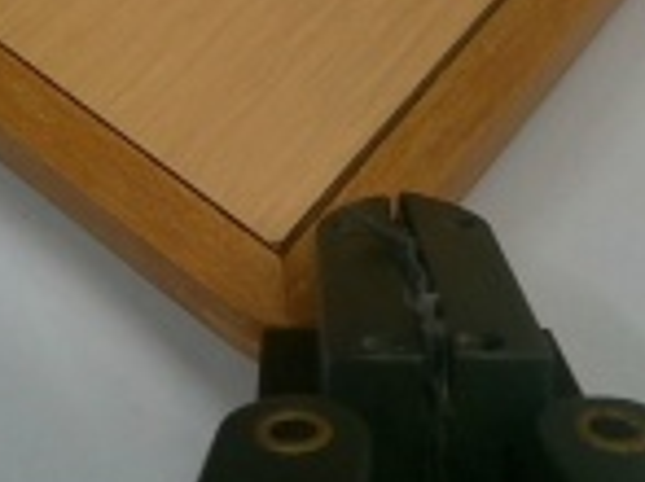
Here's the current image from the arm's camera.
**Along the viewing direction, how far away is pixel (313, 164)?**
10.1 centimetres

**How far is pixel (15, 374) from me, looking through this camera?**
12.5 centimetres

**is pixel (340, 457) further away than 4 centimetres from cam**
yep

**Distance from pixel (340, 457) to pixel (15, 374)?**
7.2 centimetres

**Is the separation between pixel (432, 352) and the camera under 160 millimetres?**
yep

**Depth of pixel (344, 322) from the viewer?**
7.9 centimetres

